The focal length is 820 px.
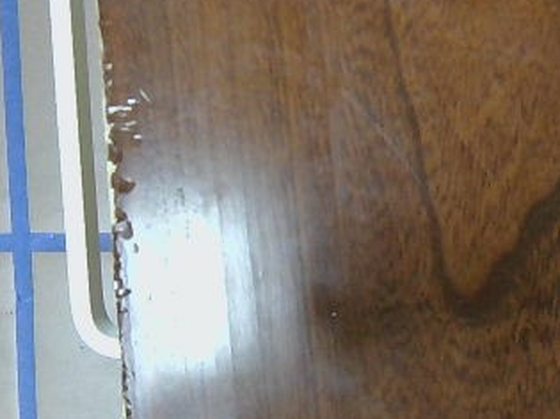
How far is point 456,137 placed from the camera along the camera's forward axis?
0.732 feet

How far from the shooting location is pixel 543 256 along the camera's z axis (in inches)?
8.75

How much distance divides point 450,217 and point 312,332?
0.167 feet

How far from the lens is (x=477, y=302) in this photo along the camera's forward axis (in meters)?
0.226

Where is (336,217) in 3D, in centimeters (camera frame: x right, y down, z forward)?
(1.6, 0.2, 22.9)

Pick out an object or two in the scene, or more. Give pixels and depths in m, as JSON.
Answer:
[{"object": "white handle", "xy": [72, 110], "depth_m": 0.295}]

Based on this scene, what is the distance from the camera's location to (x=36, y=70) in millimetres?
458

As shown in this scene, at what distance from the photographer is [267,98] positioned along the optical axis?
229mm

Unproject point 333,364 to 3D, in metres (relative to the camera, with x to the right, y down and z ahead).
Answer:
(0.015, 0.044, 0.232)

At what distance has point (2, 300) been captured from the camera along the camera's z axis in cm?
47.0

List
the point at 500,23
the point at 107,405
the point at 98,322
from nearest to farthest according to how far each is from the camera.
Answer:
the point at 500,23, the point at 98,322, the point at 107,405

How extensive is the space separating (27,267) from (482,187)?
313 mm

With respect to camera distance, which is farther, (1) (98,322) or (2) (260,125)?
(1) (98,322)

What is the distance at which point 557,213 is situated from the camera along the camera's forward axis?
0.724 ft

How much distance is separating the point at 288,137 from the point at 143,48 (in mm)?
47

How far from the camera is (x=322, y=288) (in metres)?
0.231

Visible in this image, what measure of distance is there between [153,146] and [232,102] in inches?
0.99

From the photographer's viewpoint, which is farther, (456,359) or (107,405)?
(107,405)
